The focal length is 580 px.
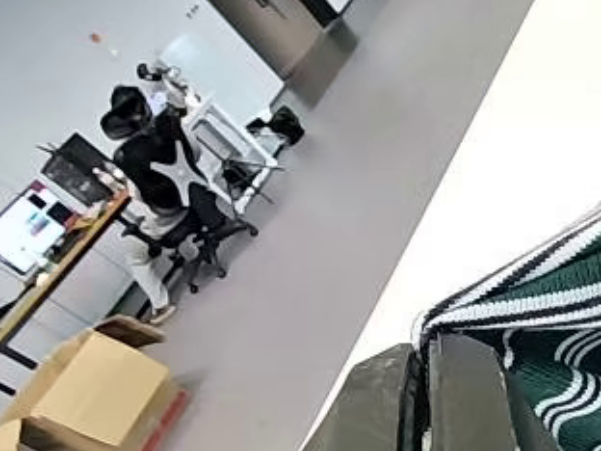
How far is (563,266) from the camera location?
9.6cm

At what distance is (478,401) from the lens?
0.067 meters

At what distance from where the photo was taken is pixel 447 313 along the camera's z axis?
0.098 m

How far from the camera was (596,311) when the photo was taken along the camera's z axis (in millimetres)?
93

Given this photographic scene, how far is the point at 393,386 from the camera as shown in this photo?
7.6cm

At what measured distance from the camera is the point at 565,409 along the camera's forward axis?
0.099 m

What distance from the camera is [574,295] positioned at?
0.094 meters
